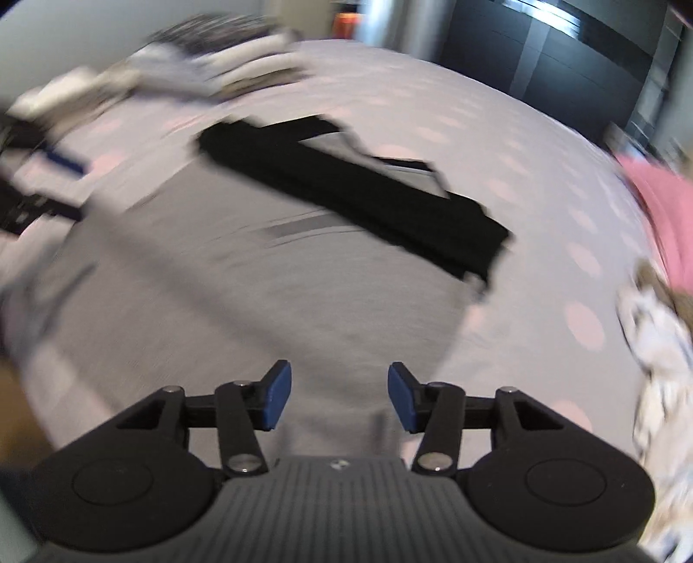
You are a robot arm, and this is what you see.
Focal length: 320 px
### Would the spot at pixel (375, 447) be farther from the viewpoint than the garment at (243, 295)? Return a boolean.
false

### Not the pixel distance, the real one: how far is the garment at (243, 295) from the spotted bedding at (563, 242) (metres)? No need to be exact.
0.45m

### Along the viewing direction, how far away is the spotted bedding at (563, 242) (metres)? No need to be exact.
0.40m

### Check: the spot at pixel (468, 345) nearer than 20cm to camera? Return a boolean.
false

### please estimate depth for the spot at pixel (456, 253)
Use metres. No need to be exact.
0.31m

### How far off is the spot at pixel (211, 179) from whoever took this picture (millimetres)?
351mm

